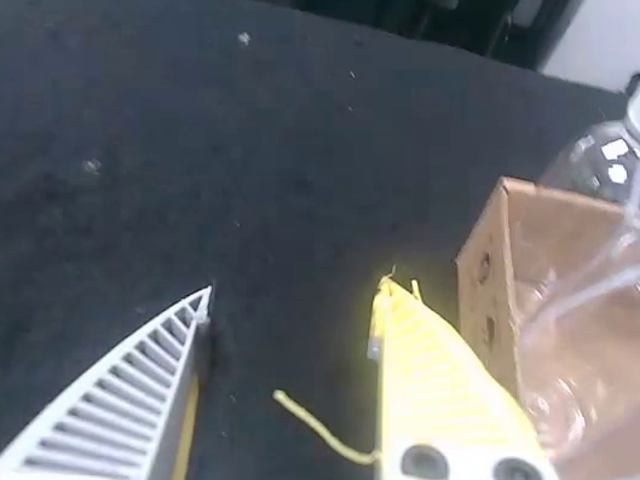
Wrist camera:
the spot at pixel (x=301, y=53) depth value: 36.9 cm
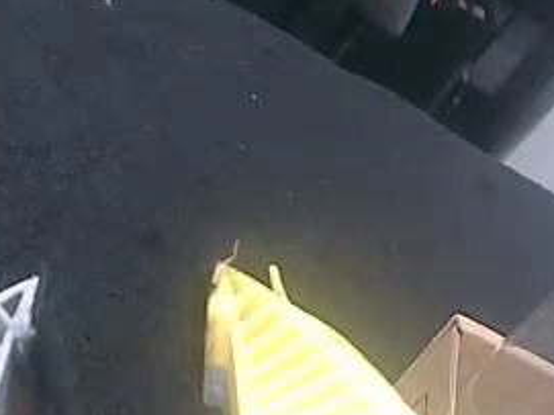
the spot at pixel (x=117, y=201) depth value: 30.1 cm
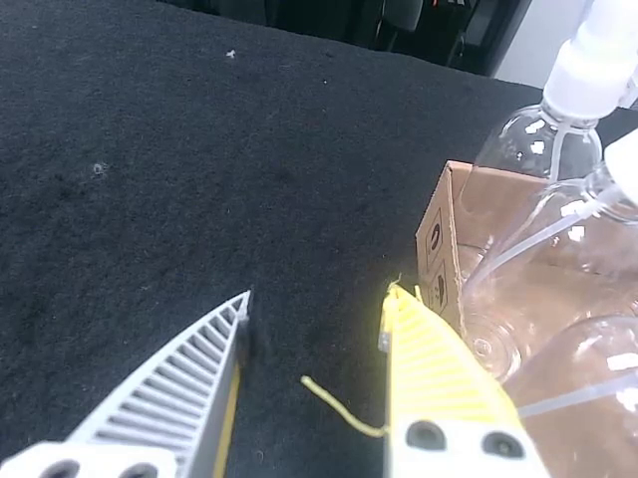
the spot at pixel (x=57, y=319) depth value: 19.9 cm
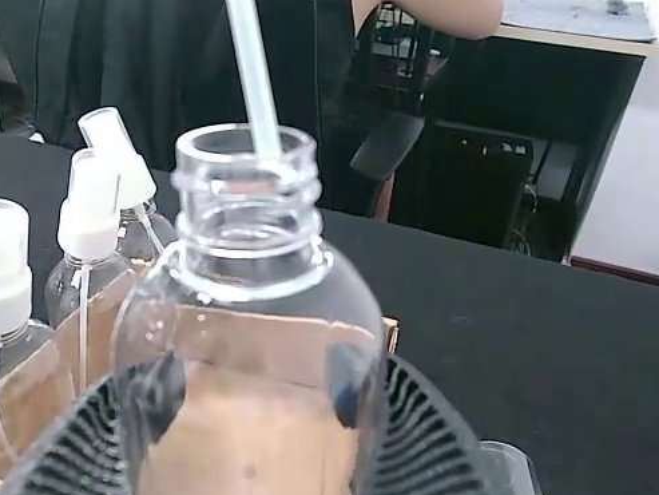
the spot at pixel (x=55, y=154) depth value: 51.8 cm
